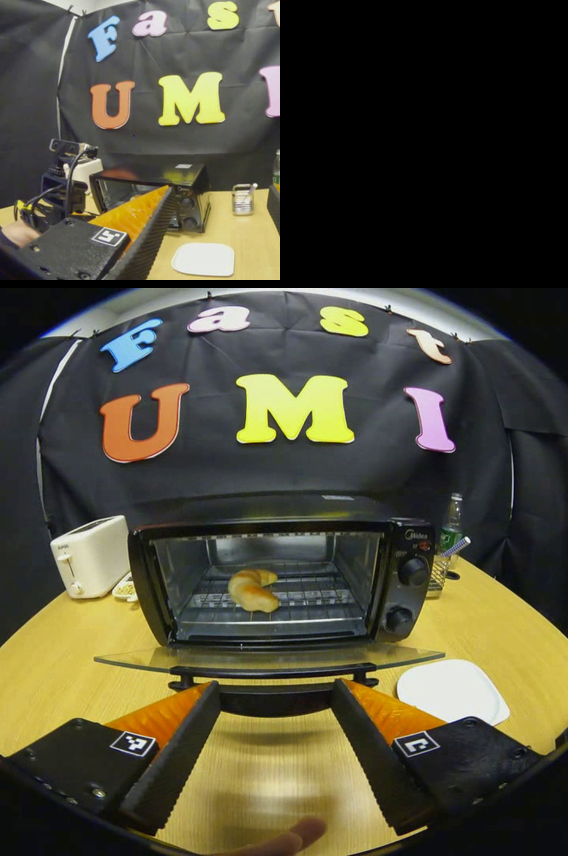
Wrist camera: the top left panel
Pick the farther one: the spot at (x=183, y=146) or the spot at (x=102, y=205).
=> The spot at (x=183, y=146) sits farther back.
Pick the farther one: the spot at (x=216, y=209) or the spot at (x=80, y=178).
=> The spot at (x=80, y=178) sits farther back.
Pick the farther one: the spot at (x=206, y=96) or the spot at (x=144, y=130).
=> The spot at (x=144, y=130) sits farther back.
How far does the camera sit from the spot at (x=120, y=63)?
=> I'd say 111.6 centimeters.
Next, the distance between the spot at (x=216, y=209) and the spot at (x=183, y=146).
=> ~43.3 centimeters
